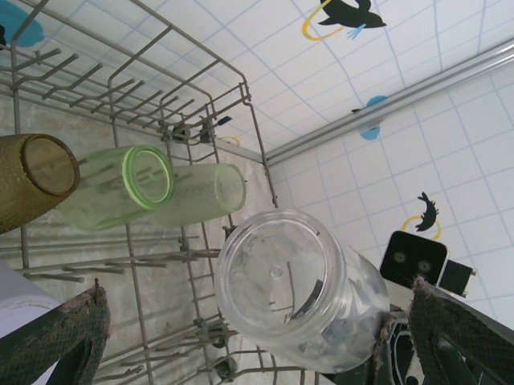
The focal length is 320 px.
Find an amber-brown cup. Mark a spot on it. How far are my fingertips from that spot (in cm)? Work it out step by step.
Where the fingertips would meet: at (260, 302), depth ≈ 9.6 cm
Amber-brown cup: at (32, 180), depth ≈ 21.2 cm
Forward = object depth - fingertip depth = 21.2 - 9.6 = 11.6 cm
Right of the fingertips ≈ -15.4 cm
Down from the fingertips ≈ -4.2 cm
Total distance = √(forward² + right² + down²) = √(11.6² + (-15.4)² + (-4.2)²) = 19.7 cm
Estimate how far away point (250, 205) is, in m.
0.694
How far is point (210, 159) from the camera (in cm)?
62.6
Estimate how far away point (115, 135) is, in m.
0.436
